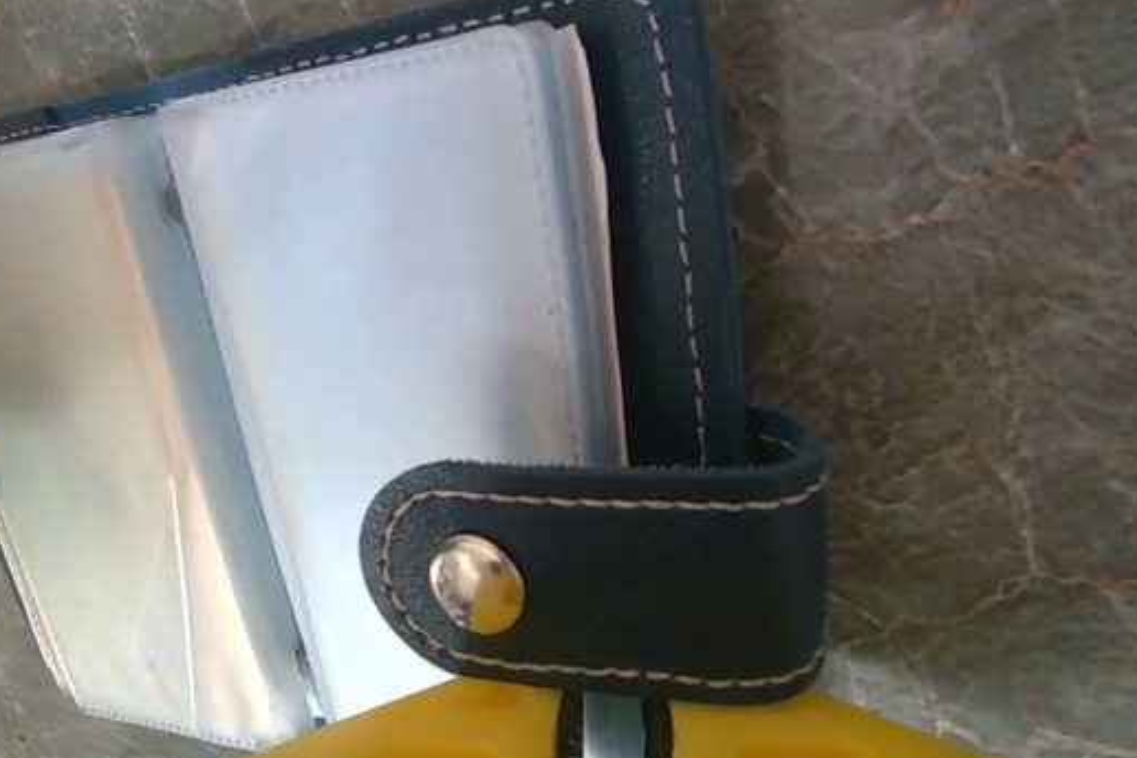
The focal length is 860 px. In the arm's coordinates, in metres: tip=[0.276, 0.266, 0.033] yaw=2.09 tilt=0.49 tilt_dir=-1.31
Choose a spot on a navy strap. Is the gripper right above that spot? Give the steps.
Navy strap: at (604, 578)
Going straight down, the gripper lands at: (616, 684)
Gap right in the picture: about 0.005 m
Gap up in the picture: about 0.023 m
Picture right, in the arm's axes = (cos(yaw), sin(yaw)) = (cos(2.09), sin(2.09)) = (-0.496, 0.868)
Picture up, in the arm's axes = (-sin(yaw), cos(yaw)) = (-0.868, -0.496)
Move = gap right * picture right + gap up * picture up = 0.005 * (-0.496, 0.868) + 0.023 * (-0.868, -0.496) = (-0.022, -0.007) m
Target = tip + move = (0.276, 0.266) + (-0.022, -0.007) = (0.254, 0.259) m
Length of the move = sqrt((-0.022)^2 + (-0.007)^2) = 0.023 m
Lined up (within 0.02 m)? 0.023 >= 0.02, so no
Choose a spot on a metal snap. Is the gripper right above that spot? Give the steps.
Metal snap: at (477, 582)
Going straight down, the gripper lands at: (616, 684)
Gap right in the picture: about -0.006 m
Gap up in the picture: about 0.020 m
Picture right, in the arm's axes = (cos(yaw), sin(yaw)) = (cos(2.09), sin(2.09)) = (-0.496, 0.868)
Picture up, in the arm's axes = (-sin(yaw), cos(yaw)) = (-0.868, -0.496)
Move = gap right * picture right + gap up * picture up = -0.006 * (-0.496, 0.868) + 0.020 * (-0.868, -0.496) = (-0.014, -0.015) m
Target = tip + move = (0.276, 0.266) + (-0.014, -0.015) = (0.262, 0.251) m
Length of the move = sqrt((-0.014)^2 + (-0.015)^2) = 0.021 m
Lined up (within 0.02 m)? 0.021 >= 0.02, so no
